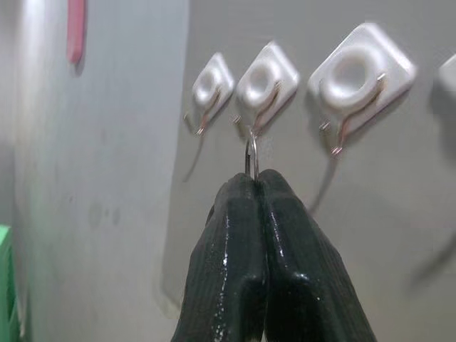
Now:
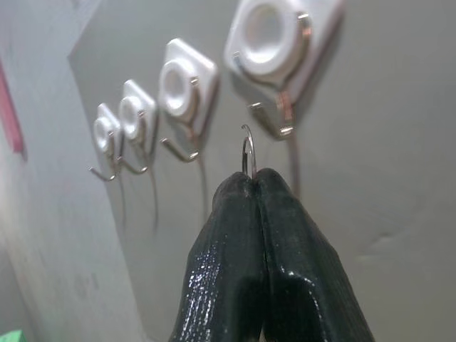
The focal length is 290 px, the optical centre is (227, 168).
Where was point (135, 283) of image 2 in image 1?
[171, 238]
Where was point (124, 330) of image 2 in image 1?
[134, 274]
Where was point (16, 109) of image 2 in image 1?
[88, 18]
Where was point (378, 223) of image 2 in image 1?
out of view
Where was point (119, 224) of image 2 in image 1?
[178, 176]
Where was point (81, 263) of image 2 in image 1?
[106, 194]
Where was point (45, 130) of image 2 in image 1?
[118, 51]
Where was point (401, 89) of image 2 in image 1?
out of view
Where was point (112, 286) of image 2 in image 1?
[138, 229]
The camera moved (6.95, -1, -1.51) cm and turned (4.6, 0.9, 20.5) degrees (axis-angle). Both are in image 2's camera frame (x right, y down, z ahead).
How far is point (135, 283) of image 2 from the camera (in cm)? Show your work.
Match in image 1: (171, 238)
Lens distortion: small
Corrected for the turn = (171, 238) rotated by (-4.6, -0.9, -20.5) degrees = (198, 280)
Shift in x = 198 - 135 = 63 px
Pixels from centre = 198 - 227 = -29 px
Depth = (focal length · move right - pixels from centre · move ahead) / shift = (290 · 6.95 - (-29) · (-1.51)) / 63 = (2015.5 - 43.79) / 63 = 1971.71 / 63 = 31.3 cm
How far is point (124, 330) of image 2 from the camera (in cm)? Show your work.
Match in image 1: (134, 274)
Lens distortion: small
Corrected for the turn = (134, 274) rotated by (-4.6, -0.9, -20.5) degrees = (175, 330)
Shift in x = 175 - 124 = 51 px
Pixels from centre = 175 - 227 = -52 px
Depth = (focal length · move right - pixels from centre · move ahead) / shift = (290 · 6.95 - (-52) · (-1.51)) / 51 = (2015.5 - 78.52) / 51 = 1936.98 / 51 = 38.0 cm
